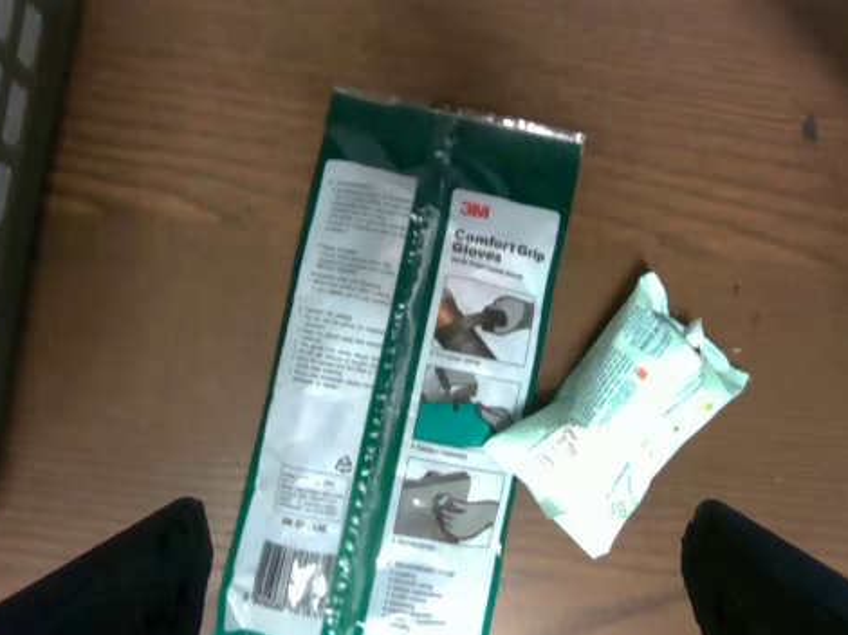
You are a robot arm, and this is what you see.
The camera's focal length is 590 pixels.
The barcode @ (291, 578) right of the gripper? no
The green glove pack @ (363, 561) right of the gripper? no
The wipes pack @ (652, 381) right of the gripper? yes
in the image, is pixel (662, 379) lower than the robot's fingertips no
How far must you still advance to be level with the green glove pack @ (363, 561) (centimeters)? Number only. 13.2
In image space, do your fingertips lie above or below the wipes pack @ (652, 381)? below
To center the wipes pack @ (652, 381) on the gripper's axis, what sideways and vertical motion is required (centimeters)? right 10.2 and down 7.8
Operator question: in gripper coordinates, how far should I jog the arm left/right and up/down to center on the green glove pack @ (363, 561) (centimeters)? left 3.8 and down 15.4
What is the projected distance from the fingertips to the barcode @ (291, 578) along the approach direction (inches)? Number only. 4.9
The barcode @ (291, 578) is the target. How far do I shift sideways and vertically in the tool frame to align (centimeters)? left 7.2 and down 15.8
